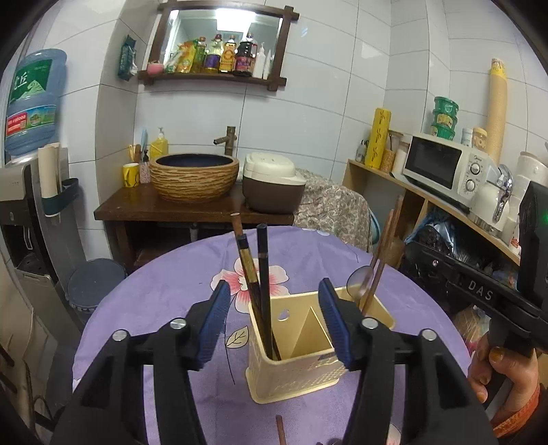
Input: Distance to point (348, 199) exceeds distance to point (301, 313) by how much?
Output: about 61 centimetres
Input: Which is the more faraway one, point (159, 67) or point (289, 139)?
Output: point (289, 139)
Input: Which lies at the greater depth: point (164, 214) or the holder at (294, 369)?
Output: point (164, 214)
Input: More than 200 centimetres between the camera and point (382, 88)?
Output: no
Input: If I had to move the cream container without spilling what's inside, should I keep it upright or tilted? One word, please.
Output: Upright
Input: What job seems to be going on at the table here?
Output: Handling utensils in a holder
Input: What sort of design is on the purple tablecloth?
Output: It has a large pink flower printed on it.
